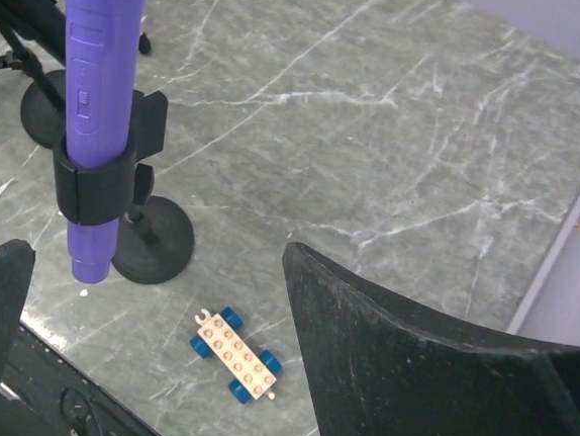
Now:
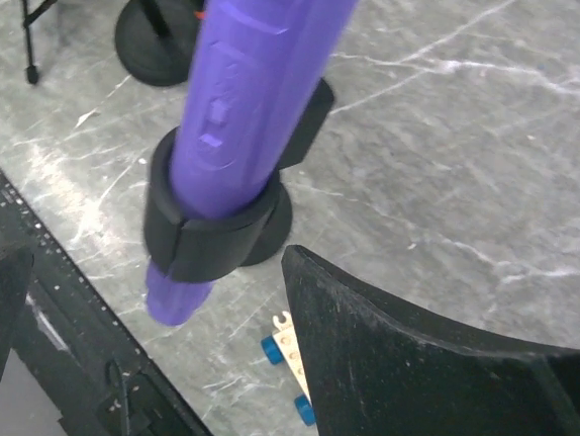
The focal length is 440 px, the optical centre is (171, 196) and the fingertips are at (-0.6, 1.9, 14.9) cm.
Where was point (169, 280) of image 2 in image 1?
[81, 233]
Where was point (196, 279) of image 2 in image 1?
[98, 220]
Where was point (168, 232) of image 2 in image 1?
[70, 182]
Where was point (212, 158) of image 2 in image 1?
[86, 126]
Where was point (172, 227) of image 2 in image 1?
[71, 174]
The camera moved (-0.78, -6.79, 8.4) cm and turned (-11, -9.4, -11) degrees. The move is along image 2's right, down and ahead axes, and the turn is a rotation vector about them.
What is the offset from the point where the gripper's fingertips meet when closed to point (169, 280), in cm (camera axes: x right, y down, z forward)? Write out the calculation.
In image 1: (81, 233)
Lens distortion: small
With the camera's turn undone = (81, 233) rotated by (11, 9.4, 11) degrees = (157, 138)
Shift in y = 138 - 280 = -142 px
Pixels from centre = 138 - 196 = -58 px
Depth = (focal length * move down - pixels from centre * move ahead) / shift = (440 * (-6.79) - (-58) * 8.4) / (-142) = (-2987.6 - (-487.2)) / (-142) = -2500.4 / (-142) = 17.6 cm
Right of the camera = (x - centre x) * depth / focal length = (169 - 171) * 17.6 / 440 = -0.1 cm
Down from the camera = (y - centre y) * depth / focal length = (280 - 196) * 17.6 / 440 = 3.4 cm
From the fingertips = (right, down, depth) - fingertips = (-0.1, 3.4, 17.6) - (-0.6, 1.9, 14.9) = (0.5, 1.5, 2.7) cm
Between the fingers? no
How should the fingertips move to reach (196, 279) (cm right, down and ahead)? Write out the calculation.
In image 1: (98, 220)
Lens distortion: small
With the camera's turn undone = (98, 220) rotated by (11, 9.4, 11) degrees = (175, 128)
Shift in y = 128 - 279 = -151 px
Pixels from centre = 128 - 196 = -68 px
Depth = (focal length * move down - pixels from centre * move ahead) / shift = (440 * (-6.79) - (-68) * 8.4) / (-151) = (-2987.6 - (-571.2)) / (-151) = -2416.4 / (-151) = 16.0 cm
Right of the camera = (x - centre x) * depth / focal length = (196 - 171) * 16.0 / 440 = 0.9 cm
Down from the camera = (y - centre y) * depth / focal length = (279 - 196) * 16.0 / 440 = 3.0 cm
From the fingertips = (right, down, depth) - fingertips = (0.9, 3.0, 16.0) - (-0.6, 1.9, 14.9) = (1.5, 1.1, 1.1) cm
Between the fingers? maybe
